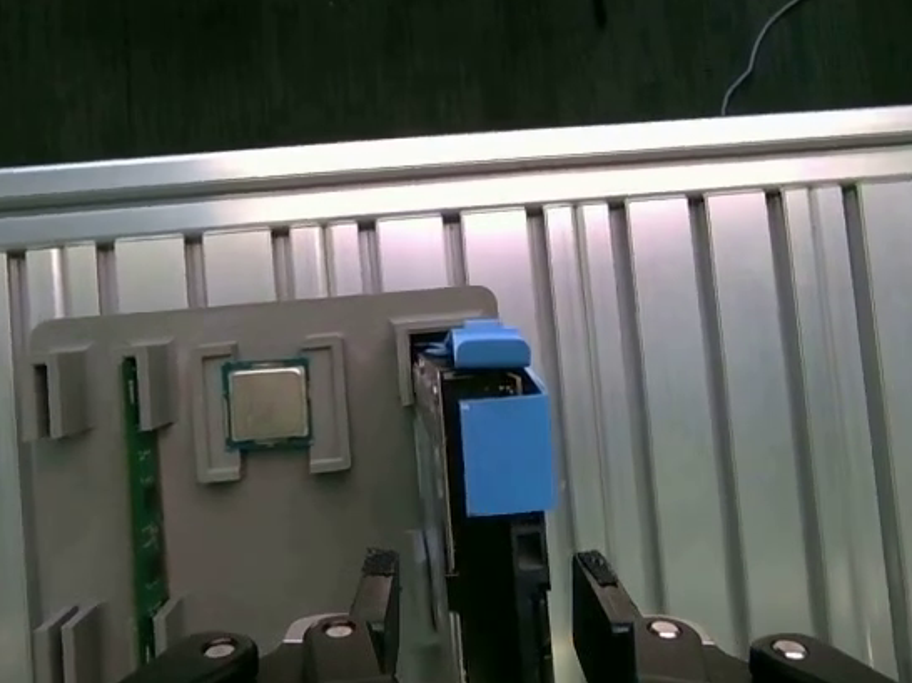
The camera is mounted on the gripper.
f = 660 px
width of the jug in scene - not in frame
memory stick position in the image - [146, 520]
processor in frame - yes
